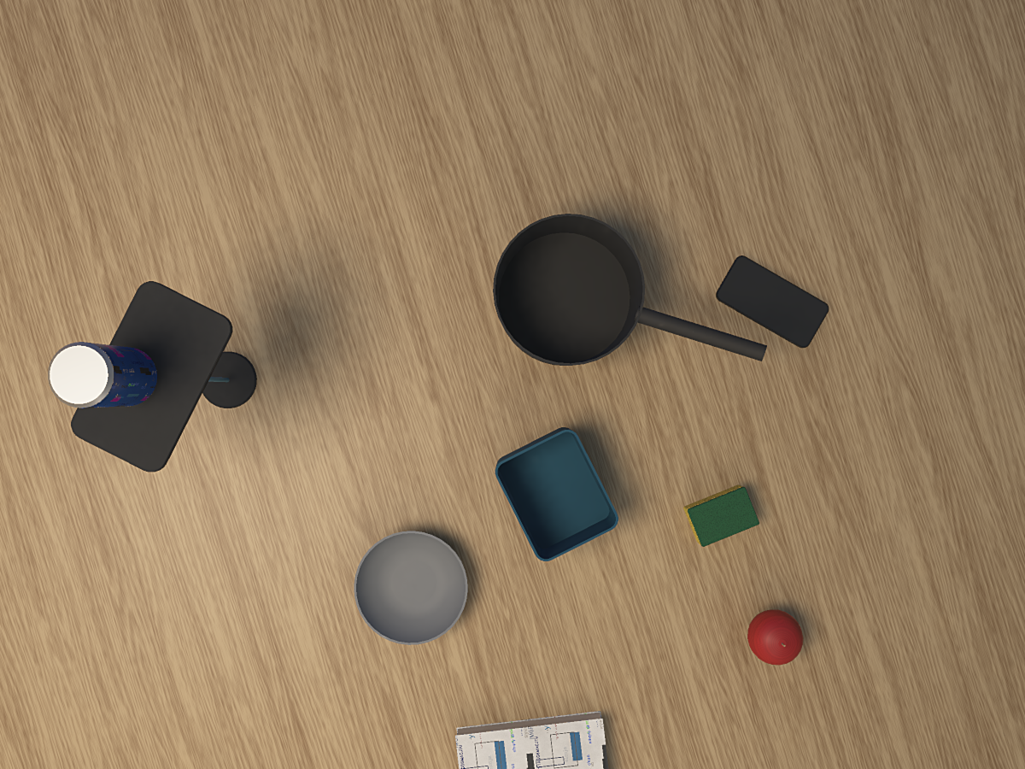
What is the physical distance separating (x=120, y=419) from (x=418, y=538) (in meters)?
0.443

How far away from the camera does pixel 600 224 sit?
1224mm

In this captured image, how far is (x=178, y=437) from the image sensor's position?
1.045 m

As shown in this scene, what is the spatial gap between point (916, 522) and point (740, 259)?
1.492ft

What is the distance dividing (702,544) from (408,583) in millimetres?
419

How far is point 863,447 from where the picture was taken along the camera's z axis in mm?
1332

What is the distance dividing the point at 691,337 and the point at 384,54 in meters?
0.601

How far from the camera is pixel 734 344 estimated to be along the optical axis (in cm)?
119.5

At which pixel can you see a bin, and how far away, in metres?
[555,494], 1.328 metres

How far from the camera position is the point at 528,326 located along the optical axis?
1.329m

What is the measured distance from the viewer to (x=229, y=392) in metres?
1.324

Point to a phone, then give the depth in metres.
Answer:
(772, 302), 1.325 metres

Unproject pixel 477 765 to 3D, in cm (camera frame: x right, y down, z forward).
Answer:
(-4.8, 53.2, 129.7)

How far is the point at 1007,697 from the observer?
132.8 cm

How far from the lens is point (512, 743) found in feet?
4.256

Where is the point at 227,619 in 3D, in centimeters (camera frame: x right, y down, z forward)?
(-40.8, 33.6, 133.0)
